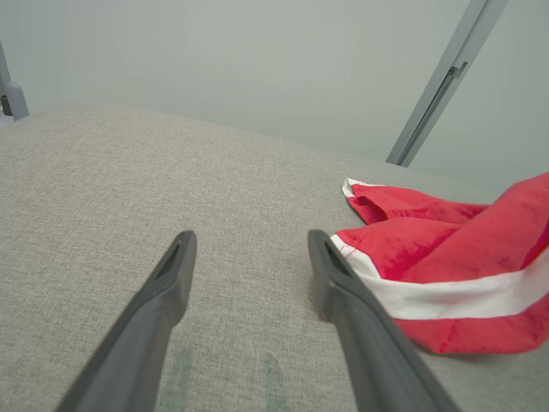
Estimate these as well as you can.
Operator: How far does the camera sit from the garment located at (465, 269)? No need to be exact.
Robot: Looks like 18 cm.
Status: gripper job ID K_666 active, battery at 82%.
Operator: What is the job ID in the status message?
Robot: The job ID is K_666.
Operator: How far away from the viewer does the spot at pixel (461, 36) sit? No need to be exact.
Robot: The camera is 54 cm from the spot at pixel (461, 36).
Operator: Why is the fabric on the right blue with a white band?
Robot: The fabric on the right is actually red with a white band, not blue.
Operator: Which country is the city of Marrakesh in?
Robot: Marrakesh is in Morocco.
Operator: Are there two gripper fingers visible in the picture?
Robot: Yes, two dark grey gripper fingers reach up from the bottom edge.
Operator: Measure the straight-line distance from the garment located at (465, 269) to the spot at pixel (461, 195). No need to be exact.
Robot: Around 24 cm.
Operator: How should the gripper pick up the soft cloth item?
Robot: Pinch a raised fold of the cloth gently and lift it slowly so it doesn't slip or snag.
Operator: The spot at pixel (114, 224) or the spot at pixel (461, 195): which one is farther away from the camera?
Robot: Farther: the spot at pixel (461, 195)
